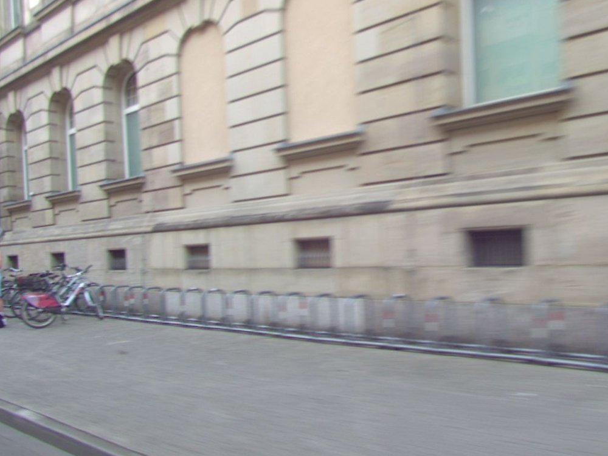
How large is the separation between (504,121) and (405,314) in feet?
9.30

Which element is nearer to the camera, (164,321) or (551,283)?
(551,283)

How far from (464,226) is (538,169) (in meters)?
1.17

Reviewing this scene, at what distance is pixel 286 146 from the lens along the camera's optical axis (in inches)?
423

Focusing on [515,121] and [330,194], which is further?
[330,194]

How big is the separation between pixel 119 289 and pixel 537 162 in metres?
10.4

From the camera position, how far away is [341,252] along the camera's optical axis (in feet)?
30.7

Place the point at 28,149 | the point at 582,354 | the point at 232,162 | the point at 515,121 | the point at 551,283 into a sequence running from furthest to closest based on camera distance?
1. the point at 28,149
2. the point at 232,162
3. the point at 515,121
4. the point at 551,283
5. the point at 582,354

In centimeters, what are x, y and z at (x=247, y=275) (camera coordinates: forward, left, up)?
(1107, 98, -83)

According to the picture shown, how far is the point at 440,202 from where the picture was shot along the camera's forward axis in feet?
26.2

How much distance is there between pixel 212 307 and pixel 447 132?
581 cm

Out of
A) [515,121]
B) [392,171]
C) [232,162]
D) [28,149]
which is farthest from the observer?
[28,149]

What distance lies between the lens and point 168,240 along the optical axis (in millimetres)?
13038

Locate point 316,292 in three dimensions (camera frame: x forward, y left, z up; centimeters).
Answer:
(975, -21, -100)

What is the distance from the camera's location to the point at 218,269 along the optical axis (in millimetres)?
11711

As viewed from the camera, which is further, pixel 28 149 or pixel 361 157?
pixel 28 149

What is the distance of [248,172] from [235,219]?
2.84 feet

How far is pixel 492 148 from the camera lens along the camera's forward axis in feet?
25.5

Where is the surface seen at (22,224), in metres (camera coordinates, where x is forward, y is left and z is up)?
(20.09, 8.62, 0.09)

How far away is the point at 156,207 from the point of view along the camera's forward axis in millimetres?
13930

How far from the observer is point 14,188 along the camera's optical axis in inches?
820

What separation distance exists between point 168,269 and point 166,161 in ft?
7.52

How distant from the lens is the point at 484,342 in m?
7.42
